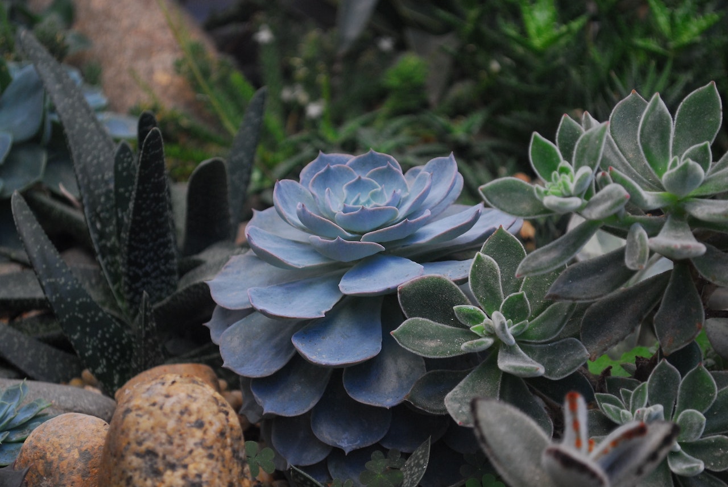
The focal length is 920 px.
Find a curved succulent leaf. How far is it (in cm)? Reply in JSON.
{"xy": [678, 311], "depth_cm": 38.1}
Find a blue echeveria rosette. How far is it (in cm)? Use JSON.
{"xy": [340, 299], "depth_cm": 44.4}
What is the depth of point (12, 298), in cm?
54.8
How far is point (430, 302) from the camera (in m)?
0.409
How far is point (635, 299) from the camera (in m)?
0.395
